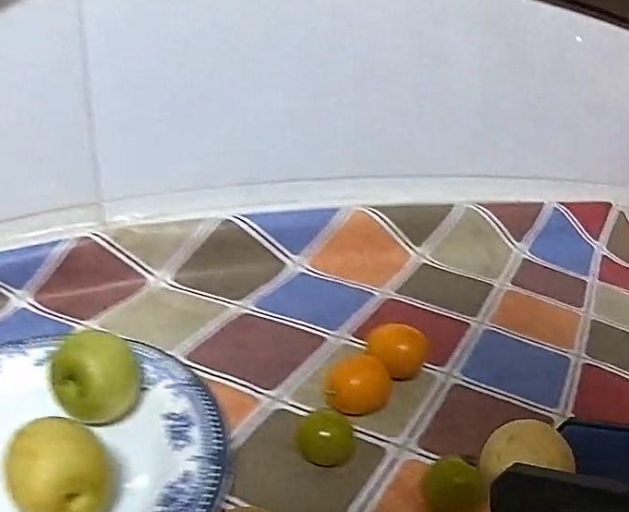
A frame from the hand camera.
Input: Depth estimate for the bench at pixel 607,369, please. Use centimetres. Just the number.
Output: 36
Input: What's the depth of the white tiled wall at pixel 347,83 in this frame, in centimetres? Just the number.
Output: 46
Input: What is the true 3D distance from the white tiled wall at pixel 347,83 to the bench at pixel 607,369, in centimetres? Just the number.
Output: 29
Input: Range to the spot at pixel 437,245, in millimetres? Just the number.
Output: 494
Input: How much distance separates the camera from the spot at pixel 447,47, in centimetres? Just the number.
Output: 47
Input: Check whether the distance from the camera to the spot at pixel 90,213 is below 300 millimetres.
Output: nope
